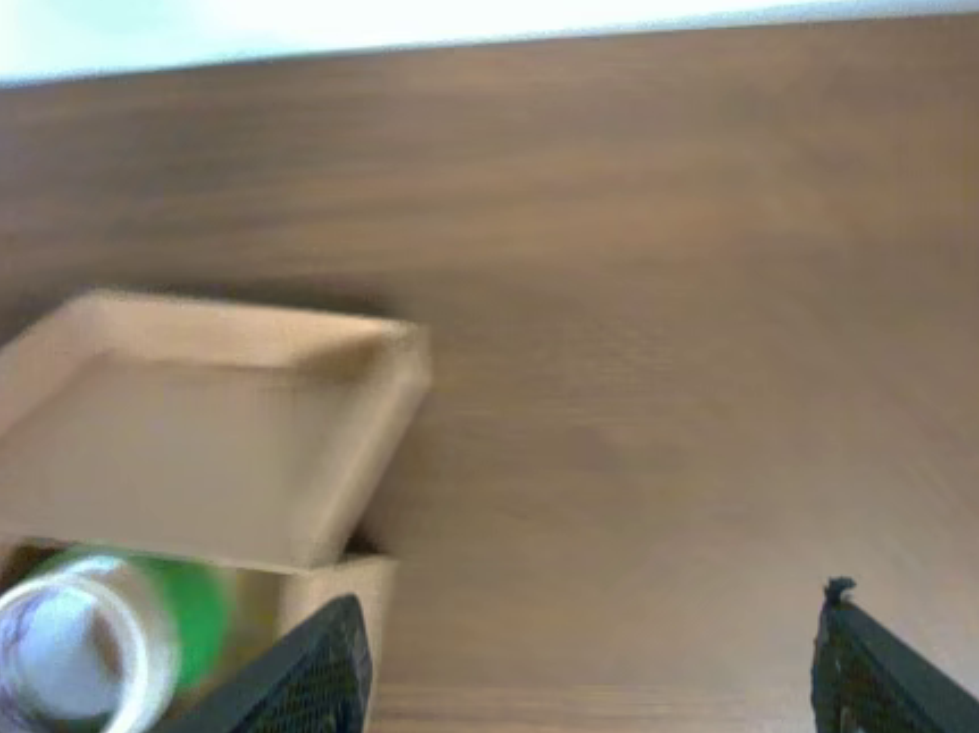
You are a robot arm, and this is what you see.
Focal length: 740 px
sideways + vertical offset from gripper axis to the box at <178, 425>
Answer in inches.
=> Move 9.0 inches to the left and 5.0 inches down.
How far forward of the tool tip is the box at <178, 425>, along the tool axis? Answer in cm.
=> Roughly 27.8 centimetres.
